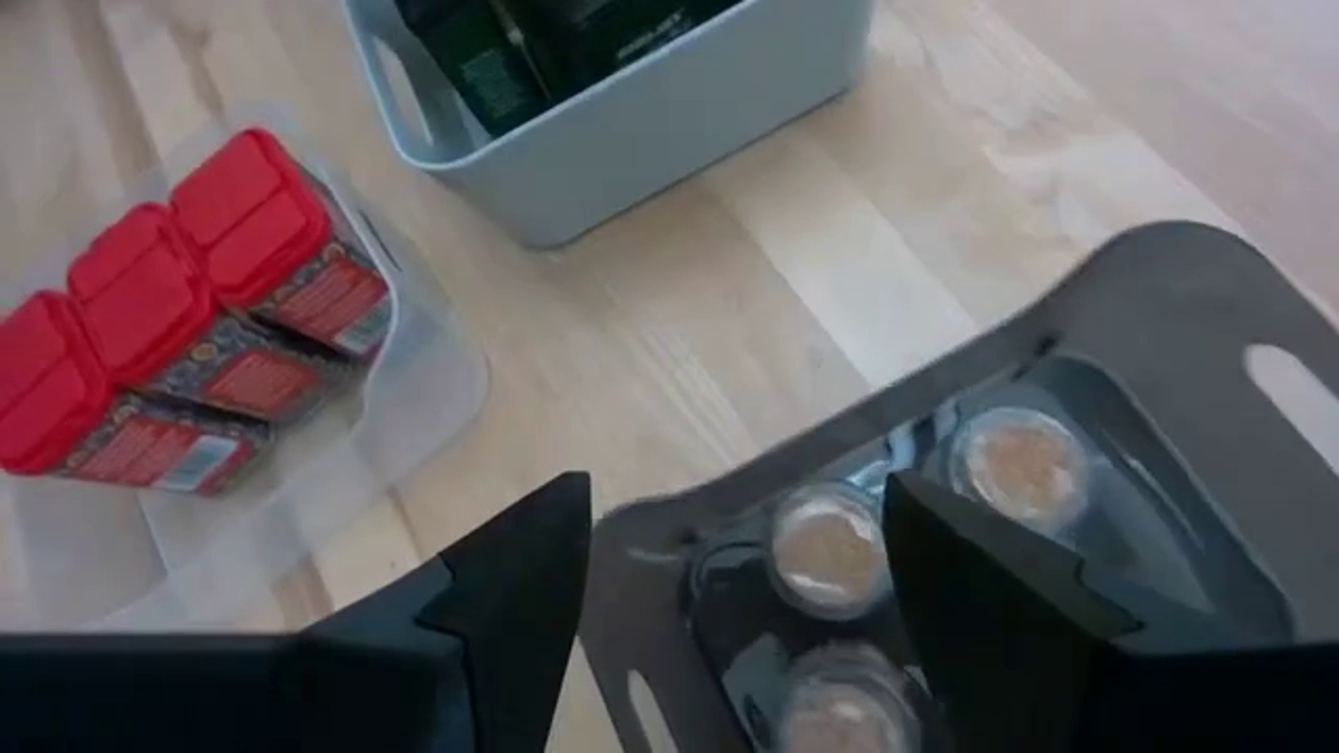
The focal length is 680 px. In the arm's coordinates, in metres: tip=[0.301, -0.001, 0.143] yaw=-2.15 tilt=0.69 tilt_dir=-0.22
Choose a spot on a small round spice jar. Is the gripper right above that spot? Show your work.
Small round spice jar: pixel (825, 542)
Spot straight below the gripper: (808, 534)
Error right in the picture ≈ 0.005 m
Error up in the picture ≈ -0.003 m
Picture right, in the arm's axes = (cos(yaw), sin(yaw)) = (cos(-2.15), sin(-2.15)) = (-0.547, -0.837)
Picture up, in the arm's axes = (-sin(yaw), cos(yaw)) = (0.837, -0.547)
Move = error right · picture right + error up · picture up = 0.005 · (-0.547, -0.837) + (-0.003) · (0.837, -0.547) = (-0.005, -0.003) m
Target = tip + move = (0.301, -0.001) + (-0.005, -0.003) = (0.296, -0.004) m
Length of the move = √((-0.005)² + (-0.003)²) = 0.006 m
Lined up (within 0.02 m)? 0.006 < 0.02, so yes
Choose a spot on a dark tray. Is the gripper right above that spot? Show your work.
Dark tray: pixel (1174, 300)
Spot straight below the gripper: (808, 534)
Error right in the picture ≈ 0.117 m
Error up in the picture ≈ 0.071 m
Picture right, in the arm's axes = (cos(yaw), sin(yaw)) = (cos(-2.15), sin(-2.15)) = (-0.547, -0.837)
Picture up, in the arm's axes = (-sin(yaw), cos(yaw)) = (0.837, -0.547)
Move = error right · picture right + error up · picture up = 0.117 · (-0.547, -0.837) + 0.071 · (0.837, -0.547) = (-0.005, -0.137) m
Target = tip + move = (0.301, -0.001) + (-0.005, -0.137) = (0.296, -0.138) m
Length of the move = √((-0.005)² + (-0.137)²) = 0.137 m
Lined up (within 0.02 m)? 0.137 ≥ 0.02, so no
